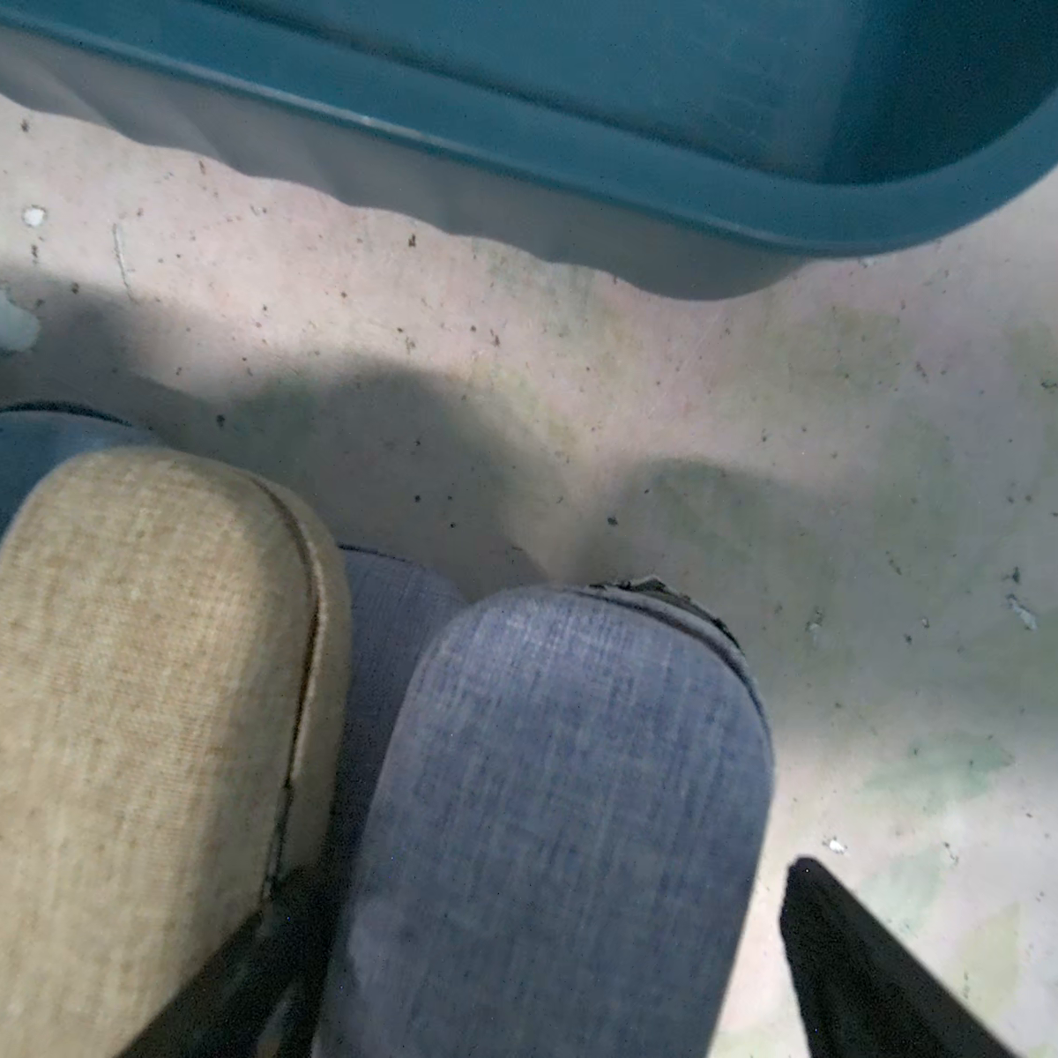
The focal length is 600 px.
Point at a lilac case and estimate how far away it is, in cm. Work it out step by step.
Location: (565, 733)
Edge pixels: (372, 799), (753, 878)
Size in the image = sqrt((753 - 372)^2 + (878 - 799)^2) = 389 px
True size ≈ 5.3 cm
Distance = focal length * true size / size in the image = 600 * 5.3 / 389 = 8.2 cm
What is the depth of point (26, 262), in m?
0.140
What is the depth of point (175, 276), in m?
0.143
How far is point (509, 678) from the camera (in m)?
0.081
